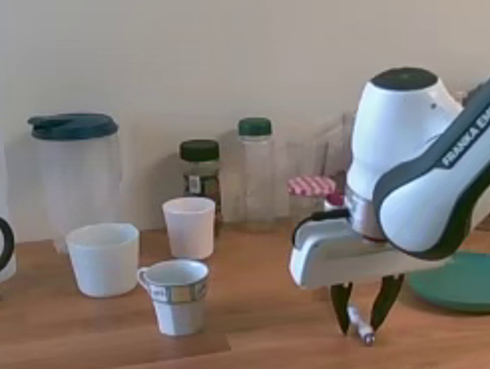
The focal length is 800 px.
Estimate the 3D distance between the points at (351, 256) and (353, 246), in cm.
1.3
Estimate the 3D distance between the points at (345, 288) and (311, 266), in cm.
7.0
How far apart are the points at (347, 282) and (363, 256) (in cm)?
4.4
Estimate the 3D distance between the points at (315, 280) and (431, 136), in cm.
21.9
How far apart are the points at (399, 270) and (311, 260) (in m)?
0.121
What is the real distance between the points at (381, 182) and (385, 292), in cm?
26.8
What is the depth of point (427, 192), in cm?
71.5
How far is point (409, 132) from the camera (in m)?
0.802
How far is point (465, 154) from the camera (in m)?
0.685
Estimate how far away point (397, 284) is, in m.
0.987
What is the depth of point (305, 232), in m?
0.892
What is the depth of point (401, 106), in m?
0.786
